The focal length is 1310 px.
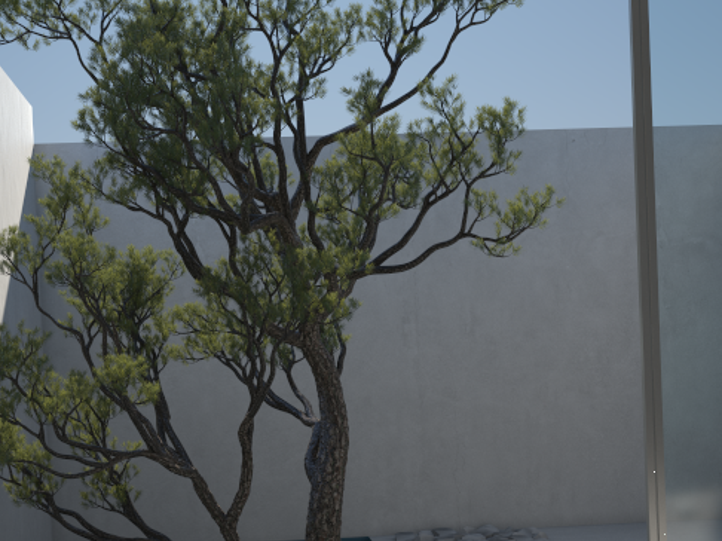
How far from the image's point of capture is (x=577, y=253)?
9206 mm

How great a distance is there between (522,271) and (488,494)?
1562 mm

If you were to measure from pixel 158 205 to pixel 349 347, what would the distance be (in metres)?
3.82

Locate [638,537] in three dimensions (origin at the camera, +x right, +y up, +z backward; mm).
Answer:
(1785, -1714, -8360)

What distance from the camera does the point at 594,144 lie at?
927 centimetres

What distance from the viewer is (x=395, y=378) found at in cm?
902

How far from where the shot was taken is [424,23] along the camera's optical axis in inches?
222

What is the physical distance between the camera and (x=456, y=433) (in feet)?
29.6

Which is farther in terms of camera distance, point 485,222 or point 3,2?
point 485,222

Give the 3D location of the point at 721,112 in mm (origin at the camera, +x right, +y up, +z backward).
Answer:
(874, 380, -3259)

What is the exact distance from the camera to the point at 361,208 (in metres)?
5.24

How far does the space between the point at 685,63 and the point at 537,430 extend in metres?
6.06

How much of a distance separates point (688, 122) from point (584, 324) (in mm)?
6020

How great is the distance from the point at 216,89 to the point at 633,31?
201cm

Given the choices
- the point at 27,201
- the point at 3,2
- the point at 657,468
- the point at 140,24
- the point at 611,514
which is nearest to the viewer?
the point at 657,468

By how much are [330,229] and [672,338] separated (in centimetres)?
351

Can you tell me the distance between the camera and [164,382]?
8868mm

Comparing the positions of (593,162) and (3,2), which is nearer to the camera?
(3,2)

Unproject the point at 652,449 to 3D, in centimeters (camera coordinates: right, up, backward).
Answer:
(71, -43, -317)

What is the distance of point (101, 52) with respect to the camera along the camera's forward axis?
529 centimetres

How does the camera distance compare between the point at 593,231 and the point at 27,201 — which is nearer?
the point at 27,201

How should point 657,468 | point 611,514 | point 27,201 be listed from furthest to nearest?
point 611,514, point 27,201, point 657,468

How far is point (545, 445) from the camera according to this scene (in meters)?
9.08
